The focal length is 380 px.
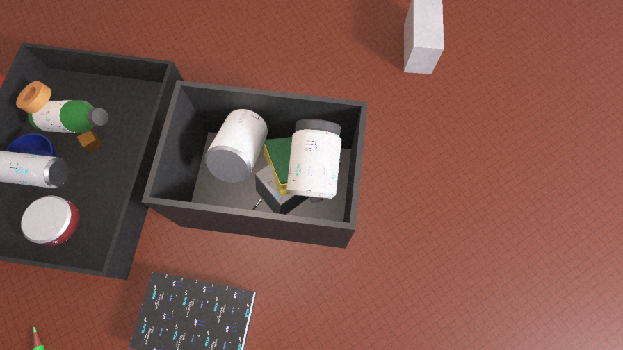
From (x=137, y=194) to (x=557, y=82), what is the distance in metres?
0.851

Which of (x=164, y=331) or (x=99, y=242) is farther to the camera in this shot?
(x=99, y=242)

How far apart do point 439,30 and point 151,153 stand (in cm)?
58.6

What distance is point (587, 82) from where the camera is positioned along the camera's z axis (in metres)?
0.792

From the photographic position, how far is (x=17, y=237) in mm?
686

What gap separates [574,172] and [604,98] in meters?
0.188

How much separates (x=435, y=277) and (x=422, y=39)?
44.0cm

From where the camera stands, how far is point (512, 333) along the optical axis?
634 millimetres

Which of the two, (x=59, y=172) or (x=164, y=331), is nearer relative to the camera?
(x=164, y=331)

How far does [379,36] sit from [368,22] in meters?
0.043

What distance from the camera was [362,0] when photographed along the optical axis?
0.865 meters

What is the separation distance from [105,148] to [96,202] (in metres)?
0.107

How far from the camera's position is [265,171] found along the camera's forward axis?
629 mm

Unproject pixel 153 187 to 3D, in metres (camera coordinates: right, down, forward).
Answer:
(-0.226, 0.017, 0.545)

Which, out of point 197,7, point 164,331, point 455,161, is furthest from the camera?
point 197,7

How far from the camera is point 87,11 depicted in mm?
857

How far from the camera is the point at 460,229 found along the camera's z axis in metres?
0.691

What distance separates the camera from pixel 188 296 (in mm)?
622

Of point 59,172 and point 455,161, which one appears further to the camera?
point 455,161

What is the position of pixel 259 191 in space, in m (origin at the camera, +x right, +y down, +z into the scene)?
(-0.093, 0.029, 0.676)

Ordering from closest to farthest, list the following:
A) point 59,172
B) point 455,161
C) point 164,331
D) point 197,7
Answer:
point 164,331 → point 59,172 → point 455,161 → point 197,7

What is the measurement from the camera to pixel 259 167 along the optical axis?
72.9cm

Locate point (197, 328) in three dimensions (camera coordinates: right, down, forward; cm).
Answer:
(-18.1, 24.3, 60.6)
